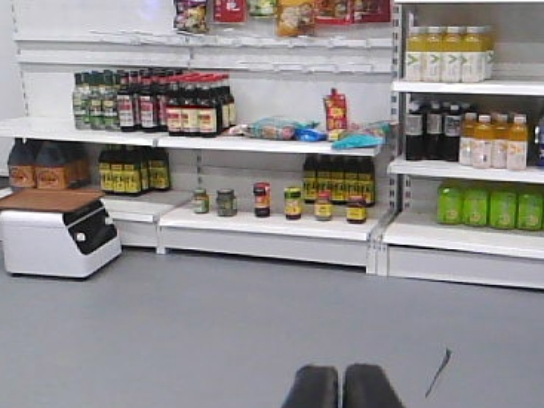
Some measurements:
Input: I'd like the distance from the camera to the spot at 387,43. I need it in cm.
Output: 286.8 cm
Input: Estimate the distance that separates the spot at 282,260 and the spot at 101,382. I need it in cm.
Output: 102.1 cm
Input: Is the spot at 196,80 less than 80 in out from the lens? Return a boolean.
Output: False
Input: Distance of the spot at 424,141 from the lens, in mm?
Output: 2697 mm
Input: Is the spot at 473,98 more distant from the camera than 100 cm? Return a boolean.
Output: True
